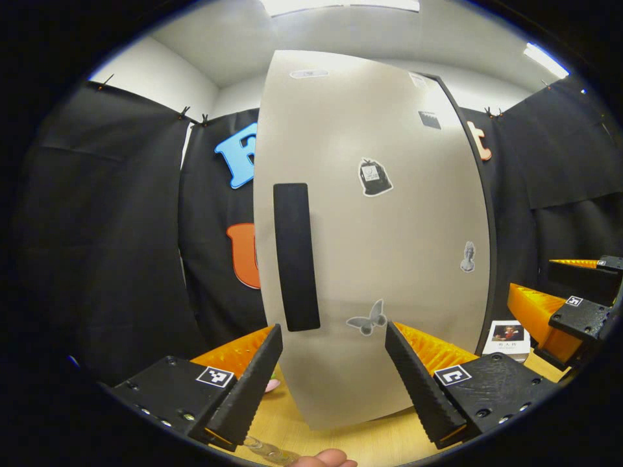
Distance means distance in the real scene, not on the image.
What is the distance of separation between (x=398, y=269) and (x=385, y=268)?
1.5 cm

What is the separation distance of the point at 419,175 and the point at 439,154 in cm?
5.4

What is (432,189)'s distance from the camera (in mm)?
197

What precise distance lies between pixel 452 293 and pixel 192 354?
3.263ft

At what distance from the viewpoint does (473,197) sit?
203mm

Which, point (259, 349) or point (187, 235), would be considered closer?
point (259, 349)

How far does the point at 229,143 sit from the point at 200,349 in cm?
106.2

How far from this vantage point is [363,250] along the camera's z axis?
0.187 metres

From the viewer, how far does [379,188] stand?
19.1 cm

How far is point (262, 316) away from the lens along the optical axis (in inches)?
29.61

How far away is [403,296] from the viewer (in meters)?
0.188

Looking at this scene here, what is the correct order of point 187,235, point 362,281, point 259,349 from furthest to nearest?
point 187,235, point 362,281, point 259,349

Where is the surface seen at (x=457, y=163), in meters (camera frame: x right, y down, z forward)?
(0.184, -0.104, 0.204)

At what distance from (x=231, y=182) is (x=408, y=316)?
2.770 feet

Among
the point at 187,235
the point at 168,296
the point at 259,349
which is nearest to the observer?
the point at 259,349

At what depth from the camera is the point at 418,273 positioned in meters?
0.191

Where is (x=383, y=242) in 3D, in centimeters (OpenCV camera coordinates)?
(6.8, 1.0, 18.9)

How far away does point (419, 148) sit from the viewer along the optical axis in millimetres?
199

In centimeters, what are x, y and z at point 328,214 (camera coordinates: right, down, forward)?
(1.5, -2.0, 18.5)

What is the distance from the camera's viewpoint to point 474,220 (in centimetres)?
20.1

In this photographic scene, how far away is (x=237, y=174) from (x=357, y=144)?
74.8 cm

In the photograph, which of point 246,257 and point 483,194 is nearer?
point 483,194
